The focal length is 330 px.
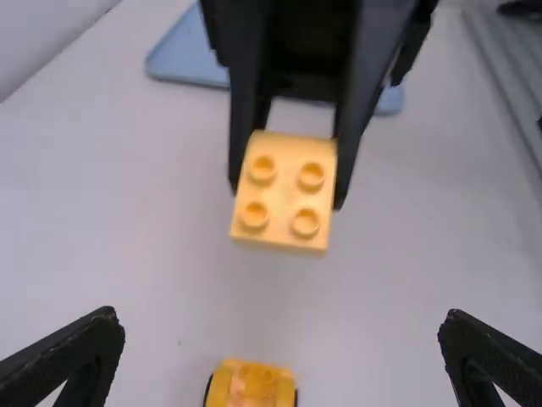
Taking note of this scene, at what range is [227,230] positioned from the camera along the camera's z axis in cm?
32.5

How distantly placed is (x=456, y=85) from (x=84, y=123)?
549 millimetres

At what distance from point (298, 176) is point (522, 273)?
0.323 metres

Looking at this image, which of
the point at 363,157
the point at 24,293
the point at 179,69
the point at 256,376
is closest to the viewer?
the point at 256,376

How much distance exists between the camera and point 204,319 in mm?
270

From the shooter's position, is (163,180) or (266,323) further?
(163,180)

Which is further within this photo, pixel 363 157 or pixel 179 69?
pixel 179 69

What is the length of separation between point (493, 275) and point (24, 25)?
0.662 m

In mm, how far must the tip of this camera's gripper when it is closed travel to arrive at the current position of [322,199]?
41

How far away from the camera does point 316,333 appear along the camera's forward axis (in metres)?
0.270

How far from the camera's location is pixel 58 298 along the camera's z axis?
0.271m

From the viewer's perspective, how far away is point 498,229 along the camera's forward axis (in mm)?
352

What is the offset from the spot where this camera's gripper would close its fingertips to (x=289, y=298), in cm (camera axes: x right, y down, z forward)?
(0.9, 4.5, 19.2)

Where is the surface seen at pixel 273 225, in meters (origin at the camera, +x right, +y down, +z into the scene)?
(-0.002, 0.006, 0.105)

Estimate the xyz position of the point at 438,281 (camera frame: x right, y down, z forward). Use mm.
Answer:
(150, 70, 308)

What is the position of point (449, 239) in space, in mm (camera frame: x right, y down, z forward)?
(176, 34, 339)

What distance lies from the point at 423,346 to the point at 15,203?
1.317 feet

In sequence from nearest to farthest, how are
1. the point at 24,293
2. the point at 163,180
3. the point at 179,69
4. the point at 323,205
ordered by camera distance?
1. the point at 323,205
2. the point at 24,293
3. the point at 163,180
4. the point at 179,69

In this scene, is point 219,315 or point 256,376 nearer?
point 256,376

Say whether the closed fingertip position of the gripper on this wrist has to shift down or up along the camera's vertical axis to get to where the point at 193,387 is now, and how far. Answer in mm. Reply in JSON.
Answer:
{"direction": "down", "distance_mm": 97}

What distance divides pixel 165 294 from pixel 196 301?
0.091 ft

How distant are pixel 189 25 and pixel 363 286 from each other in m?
0.540

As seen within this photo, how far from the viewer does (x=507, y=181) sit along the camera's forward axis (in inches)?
15.71

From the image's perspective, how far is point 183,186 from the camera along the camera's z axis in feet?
1.163

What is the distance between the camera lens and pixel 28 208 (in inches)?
12.72

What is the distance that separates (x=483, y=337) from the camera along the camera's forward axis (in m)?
0.075

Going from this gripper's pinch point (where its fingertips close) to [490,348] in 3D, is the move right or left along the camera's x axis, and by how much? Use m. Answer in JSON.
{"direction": "right", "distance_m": 0.047}
